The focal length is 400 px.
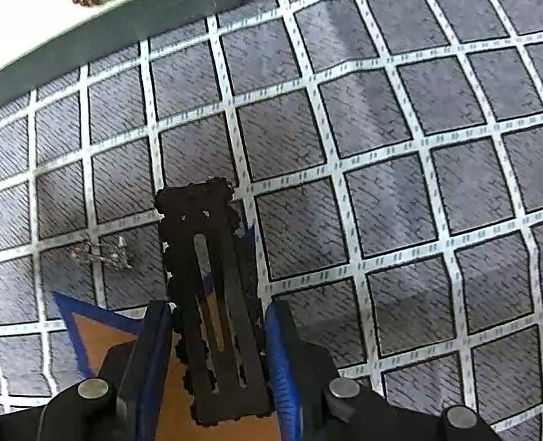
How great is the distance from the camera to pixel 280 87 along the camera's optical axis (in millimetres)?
178

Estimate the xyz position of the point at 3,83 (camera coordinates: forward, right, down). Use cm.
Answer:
(18.5, -15.4, -8.1)

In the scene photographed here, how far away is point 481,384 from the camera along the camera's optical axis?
0.468ft

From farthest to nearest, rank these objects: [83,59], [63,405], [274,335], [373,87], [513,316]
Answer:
[83,59] → [373,87] → [513,316] → [274,335] → [63,405]

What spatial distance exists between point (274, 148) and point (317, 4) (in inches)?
3.18

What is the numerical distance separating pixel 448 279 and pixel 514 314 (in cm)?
3.6

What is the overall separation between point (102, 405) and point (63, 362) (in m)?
0.133

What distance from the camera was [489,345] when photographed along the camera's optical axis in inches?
5.71

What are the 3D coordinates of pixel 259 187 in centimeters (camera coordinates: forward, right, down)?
(17.2, -0.5, -1.4)

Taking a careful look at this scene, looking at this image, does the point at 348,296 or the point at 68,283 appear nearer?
the point at 348,296

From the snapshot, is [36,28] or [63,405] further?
[36,28]

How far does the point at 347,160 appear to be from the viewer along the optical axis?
0.550 ft

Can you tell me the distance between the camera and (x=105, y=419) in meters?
0.067

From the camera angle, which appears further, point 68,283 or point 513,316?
point 68,283

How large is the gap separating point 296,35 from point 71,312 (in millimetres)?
177

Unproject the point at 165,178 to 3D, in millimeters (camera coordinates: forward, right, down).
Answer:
(180, -49, -19)

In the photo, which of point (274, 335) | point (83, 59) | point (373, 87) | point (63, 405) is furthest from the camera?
point (83, 59)

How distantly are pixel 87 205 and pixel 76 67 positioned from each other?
0.084 meters

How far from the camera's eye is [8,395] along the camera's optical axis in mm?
176

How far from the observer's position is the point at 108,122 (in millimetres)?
191

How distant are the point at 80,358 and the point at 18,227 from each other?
83 millimetres

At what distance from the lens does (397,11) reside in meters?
0.175

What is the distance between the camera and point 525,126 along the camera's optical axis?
15.7 cm
